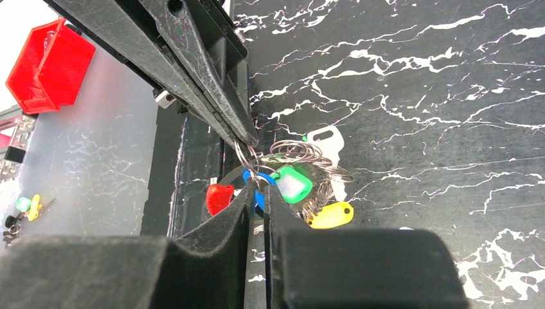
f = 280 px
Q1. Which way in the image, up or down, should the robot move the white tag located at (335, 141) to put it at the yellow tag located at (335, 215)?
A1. Down.

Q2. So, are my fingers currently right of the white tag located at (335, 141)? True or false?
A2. False.

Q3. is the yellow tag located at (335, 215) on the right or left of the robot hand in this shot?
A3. Right.

